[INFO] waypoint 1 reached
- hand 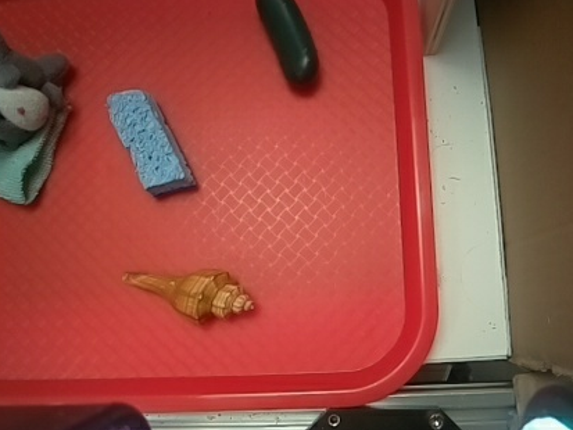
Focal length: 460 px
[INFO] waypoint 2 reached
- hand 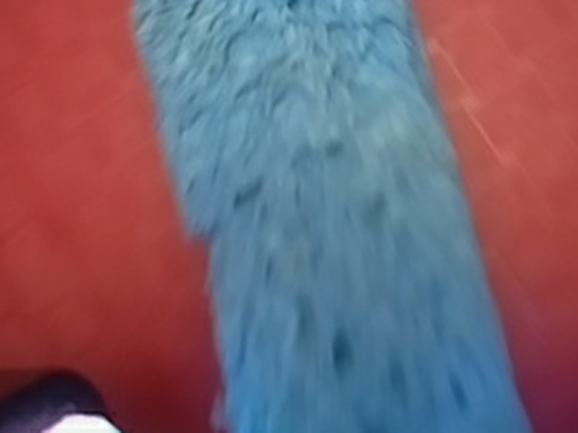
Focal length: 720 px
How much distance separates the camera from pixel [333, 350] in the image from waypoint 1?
That's 268 mm.
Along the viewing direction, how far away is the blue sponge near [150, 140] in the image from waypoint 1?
It's 282 mm away.
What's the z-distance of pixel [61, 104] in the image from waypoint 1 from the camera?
About 299 mm from the camera.
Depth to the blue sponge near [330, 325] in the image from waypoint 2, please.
The blue sponge near [330, 325] in the image from waypoint 2 sits about 64 mm away.
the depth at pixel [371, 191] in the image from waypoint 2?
Roughly 64 mm from the viewpoint.
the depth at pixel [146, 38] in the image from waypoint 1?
Roughly 318 mm from the viewpoint.
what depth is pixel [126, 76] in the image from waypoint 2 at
Roughly 88 mm.
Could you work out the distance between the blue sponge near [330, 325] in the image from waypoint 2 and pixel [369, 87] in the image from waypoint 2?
Approximately 22 mm.
